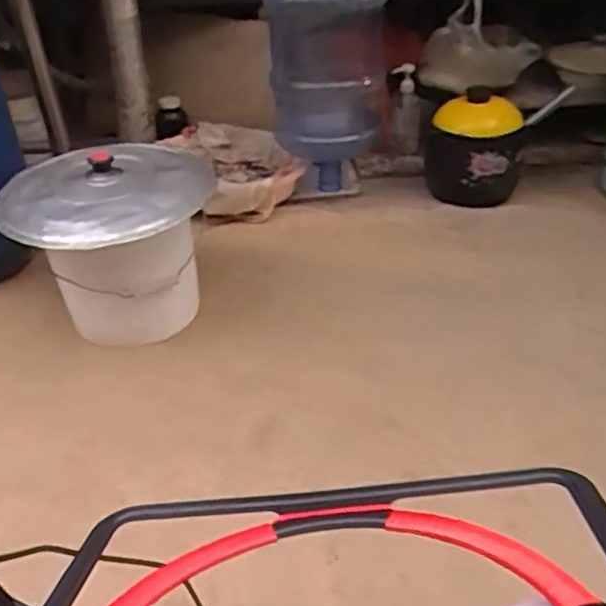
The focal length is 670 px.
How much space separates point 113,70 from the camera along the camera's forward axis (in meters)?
1.734

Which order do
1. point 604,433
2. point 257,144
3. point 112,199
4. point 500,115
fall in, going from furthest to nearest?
point 257,144 → point 500,115 → point 112,199 → point 604,433

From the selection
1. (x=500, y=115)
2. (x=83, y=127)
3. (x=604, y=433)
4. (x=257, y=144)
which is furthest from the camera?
(x=83, y=127)

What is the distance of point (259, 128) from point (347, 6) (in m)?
0.467

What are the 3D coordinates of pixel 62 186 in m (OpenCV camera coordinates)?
(-0.388, -0.188, 1.086)

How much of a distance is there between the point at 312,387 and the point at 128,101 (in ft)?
3.488

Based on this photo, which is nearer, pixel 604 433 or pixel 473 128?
pixel 604 433

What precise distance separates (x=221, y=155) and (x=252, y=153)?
3.19 inches

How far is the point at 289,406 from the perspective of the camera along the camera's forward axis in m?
1.061

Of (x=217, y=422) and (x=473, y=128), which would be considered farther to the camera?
(x=473, y=128)

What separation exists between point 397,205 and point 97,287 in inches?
31.13

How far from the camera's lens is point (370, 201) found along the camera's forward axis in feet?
5.390

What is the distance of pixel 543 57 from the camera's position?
171.4cm

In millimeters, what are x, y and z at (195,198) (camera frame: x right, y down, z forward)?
(-178, -173, 1111)

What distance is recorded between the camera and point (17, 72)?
1688 millimetres

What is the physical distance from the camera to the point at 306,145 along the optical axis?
64.38 inches

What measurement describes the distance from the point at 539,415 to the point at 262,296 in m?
0.532

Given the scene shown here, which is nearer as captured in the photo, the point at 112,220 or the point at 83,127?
the point at 112,220

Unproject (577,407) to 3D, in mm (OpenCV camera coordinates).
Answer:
(411, 157, 998)

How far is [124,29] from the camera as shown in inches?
64.24

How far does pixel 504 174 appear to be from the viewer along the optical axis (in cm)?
148.7

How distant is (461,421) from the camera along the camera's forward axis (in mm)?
1006

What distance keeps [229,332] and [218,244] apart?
319 mm
